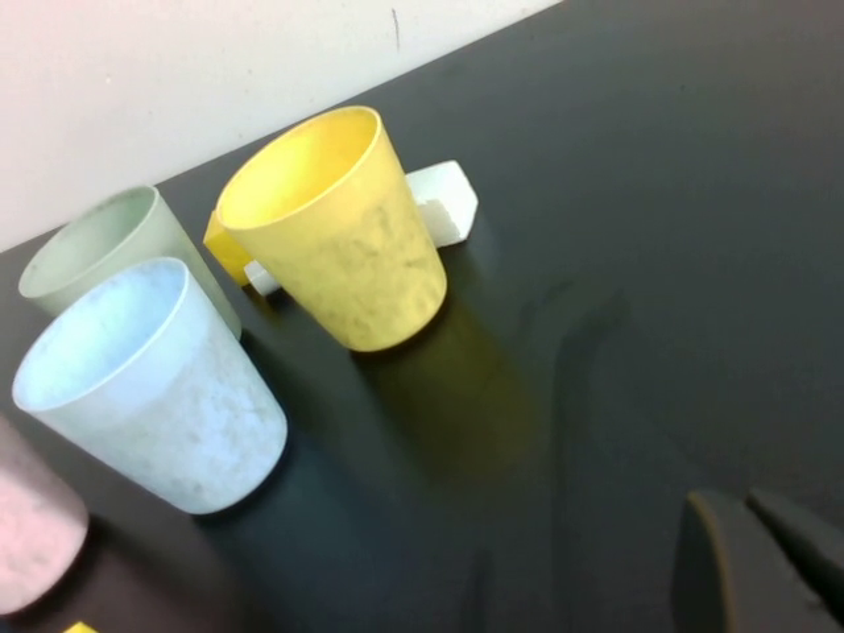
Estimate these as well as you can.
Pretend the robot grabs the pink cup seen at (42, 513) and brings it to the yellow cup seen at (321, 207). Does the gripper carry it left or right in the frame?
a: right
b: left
a
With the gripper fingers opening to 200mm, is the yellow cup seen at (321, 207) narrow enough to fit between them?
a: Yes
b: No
a
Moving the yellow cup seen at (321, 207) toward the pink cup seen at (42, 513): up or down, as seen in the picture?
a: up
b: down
b
